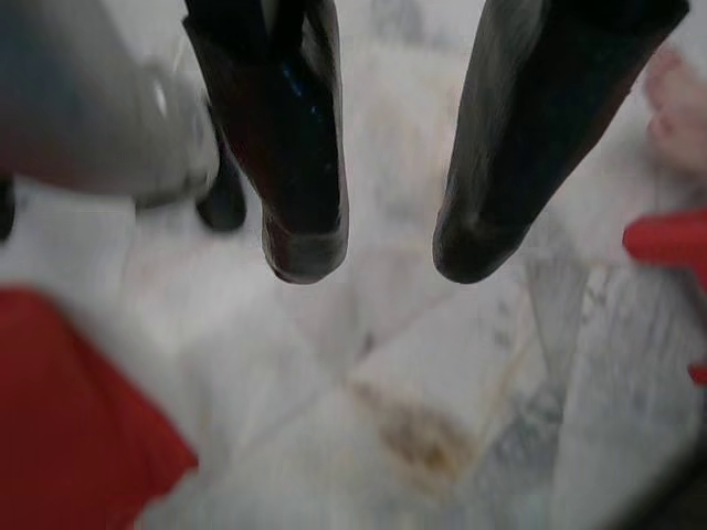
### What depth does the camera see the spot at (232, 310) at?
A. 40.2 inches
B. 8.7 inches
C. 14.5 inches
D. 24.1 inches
D.

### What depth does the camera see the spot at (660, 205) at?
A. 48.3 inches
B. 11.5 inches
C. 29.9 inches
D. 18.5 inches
C.

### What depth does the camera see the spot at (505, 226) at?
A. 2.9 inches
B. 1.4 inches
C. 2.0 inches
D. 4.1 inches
A.

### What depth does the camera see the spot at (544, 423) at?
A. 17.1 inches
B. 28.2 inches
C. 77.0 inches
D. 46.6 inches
B.

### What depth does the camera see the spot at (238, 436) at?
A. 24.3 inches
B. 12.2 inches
A.

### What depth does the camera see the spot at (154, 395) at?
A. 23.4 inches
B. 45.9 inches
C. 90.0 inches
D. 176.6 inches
A.

